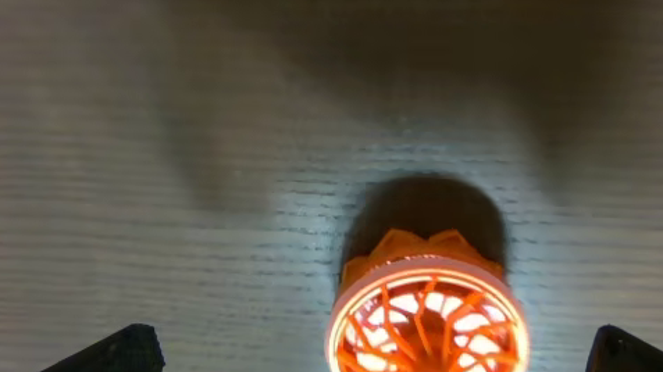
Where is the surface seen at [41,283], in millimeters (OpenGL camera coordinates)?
(-92, -31, -149)

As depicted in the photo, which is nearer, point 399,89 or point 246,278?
point 399,89

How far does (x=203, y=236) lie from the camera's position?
0.14m

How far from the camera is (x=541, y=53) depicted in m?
0.11

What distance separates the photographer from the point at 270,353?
0.15 m

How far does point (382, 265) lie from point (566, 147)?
0.06 metres

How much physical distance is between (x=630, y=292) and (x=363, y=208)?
83 millimetres

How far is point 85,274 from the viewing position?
146 mm

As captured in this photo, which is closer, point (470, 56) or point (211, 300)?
point (470, 56)

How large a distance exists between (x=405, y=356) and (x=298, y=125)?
0.07m

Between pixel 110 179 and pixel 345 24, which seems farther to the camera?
pixel 110 179

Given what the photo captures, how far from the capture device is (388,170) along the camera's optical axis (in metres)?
0.12

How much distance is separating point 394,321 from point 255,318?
0.173 ft

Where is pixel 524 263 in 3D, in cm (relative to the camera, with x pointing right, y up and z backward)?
(5.6, -2.2, -12.6)

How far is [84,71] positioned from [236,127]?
4.2cm

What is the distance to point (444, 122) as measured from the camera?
0.12m

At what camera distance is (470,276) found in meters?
0.10

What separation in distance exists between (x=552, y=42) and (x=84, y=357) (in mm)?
118

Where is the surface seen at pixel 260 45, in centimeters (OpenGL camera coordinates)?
(-1.8, 3.5, -11.5)

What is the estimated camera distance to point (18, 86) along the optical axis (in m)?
0.13

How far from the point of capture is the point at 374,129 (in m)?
0.12
